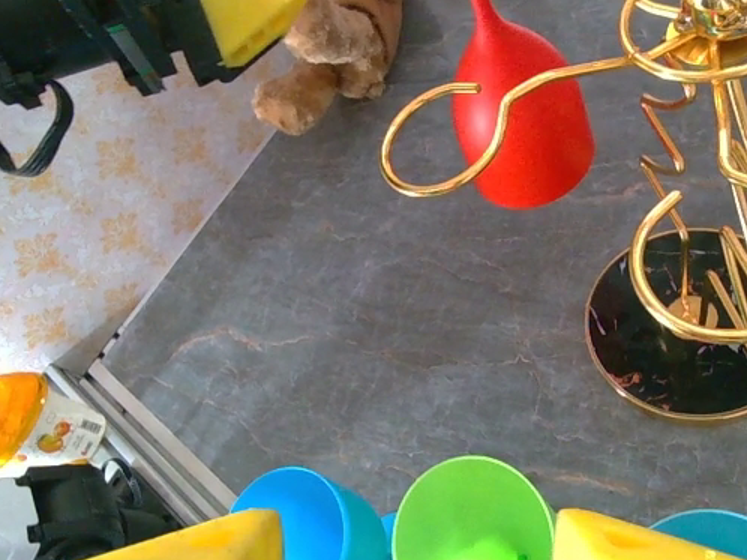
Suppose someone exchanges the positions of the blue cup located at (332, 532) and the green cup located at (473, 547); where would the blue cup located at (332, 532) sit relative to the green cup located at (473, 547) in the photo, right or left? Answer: right
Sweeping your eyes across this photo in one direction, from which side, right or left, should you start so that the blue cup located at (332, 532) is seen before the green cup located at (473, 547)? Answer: left
